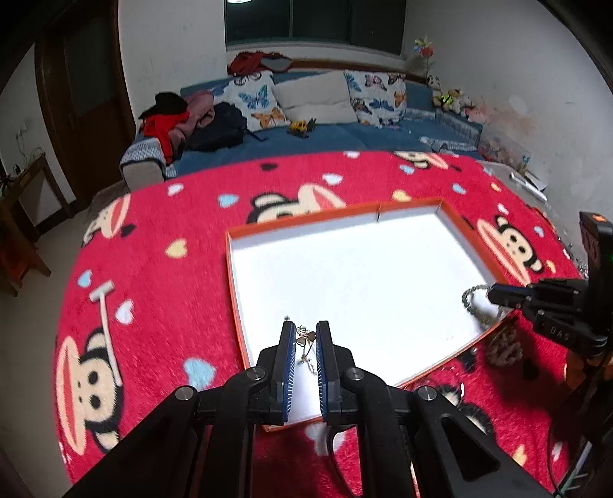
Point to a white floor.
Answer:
(345,276)

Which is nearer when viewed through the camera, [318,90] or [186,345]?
[186,345]

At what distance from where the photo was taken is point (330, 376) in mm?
79

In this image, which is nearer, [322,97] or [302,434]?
[302,434]

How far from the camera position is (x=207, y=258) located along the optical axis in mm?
254

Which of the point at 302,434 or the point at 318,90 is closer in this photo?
the point at 302,434

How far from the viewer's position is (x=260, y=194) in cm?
32.8

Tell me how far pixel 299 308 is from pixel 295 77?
1795 mm

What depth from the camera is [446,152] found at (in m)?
1.246

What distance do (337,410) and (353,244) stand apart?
22.0 centimetres

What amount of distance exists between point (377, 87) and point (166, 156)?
5.285 ft

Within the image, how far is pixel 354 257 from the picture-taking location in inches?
10.12

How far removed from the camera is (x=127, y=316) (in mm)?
201

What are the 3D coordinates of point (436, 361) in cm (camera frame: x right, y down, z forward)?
(12.3, 9.0, 18.7)

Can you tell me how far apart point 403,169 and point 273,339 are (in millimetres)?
386

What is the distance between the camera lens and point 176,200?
0.323 meters

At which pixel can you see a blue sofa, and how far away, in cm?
(326, 134), 128.8 cm

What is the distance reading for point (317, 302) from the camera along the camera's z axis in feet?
0.732

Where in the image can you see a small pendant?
(305, 336)

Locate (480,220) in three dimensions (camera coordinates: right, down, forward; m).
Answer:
(0.303, -0.080, 0.326)
